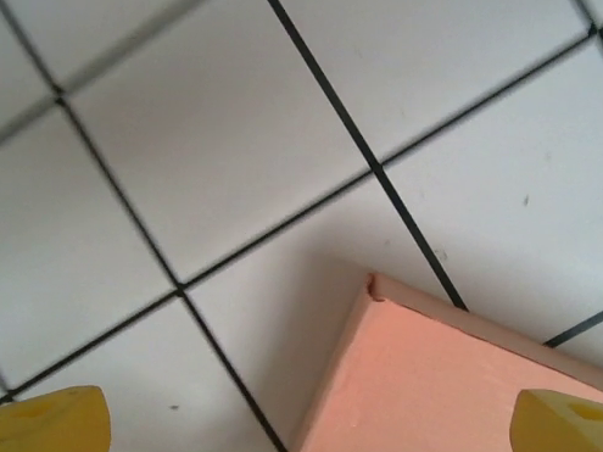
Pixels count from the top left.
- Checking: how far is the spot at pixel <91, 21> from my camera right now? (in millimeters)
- Roughly 207 millimeters
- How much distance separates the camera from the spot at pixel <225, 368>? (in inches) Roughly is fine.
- Roughly 8 inches
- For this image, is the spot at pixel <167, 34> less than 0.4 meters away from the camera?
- Yes
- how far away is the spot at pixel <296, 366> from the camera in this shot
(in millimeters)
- Roughly 209 millimeters
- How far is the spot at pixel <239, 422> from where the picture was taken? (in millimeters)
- Roughly 214 millimeters
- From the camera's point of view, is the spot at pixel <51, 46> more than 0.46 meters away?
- No
